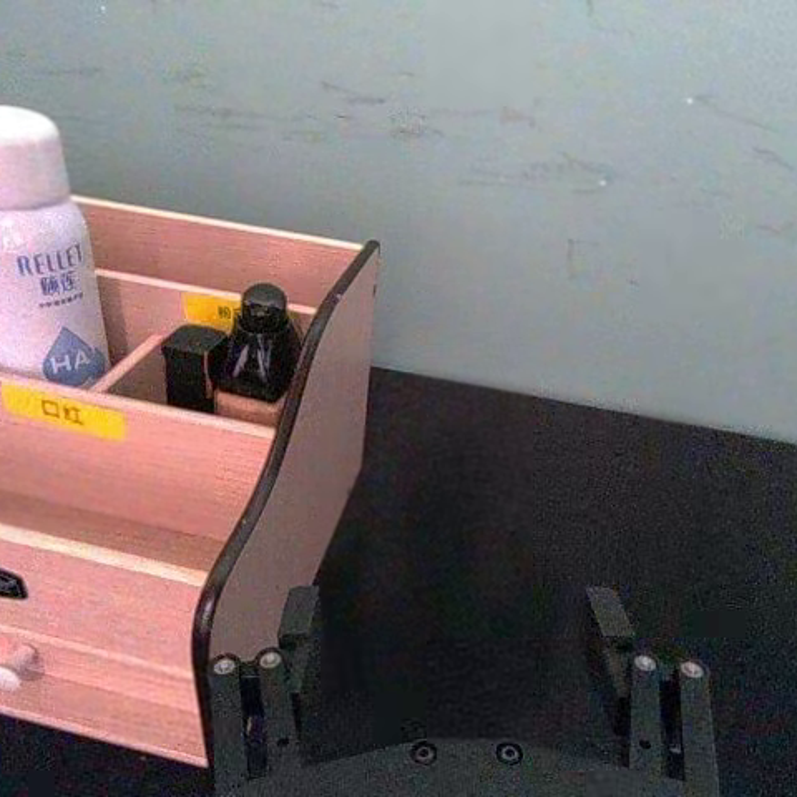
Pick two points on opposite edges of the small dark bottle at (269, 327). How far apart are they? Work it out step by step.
True size ≈ 4.2 cm
Edge pixels: (251, 397), (279, 290)
Size in the image = √((279 − 251)² + (397 − 290)²) = 111 px
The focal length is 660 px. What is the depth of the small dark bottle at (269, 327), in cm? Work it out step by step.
Depth = focal length × true size ÷ size in the image = 660 × 4.2 ÷ 111 = 25.0 cm
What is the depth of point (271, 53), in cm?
38.8
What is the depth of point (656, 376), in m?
0.46
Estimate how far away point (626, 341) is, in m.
0.45
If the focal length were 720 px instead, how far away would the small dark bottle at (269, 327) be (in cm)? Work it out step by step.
Depth = focal length × true size ÷ size in the image = 720 × 4.2 ÷ 111 = 27.2 cm
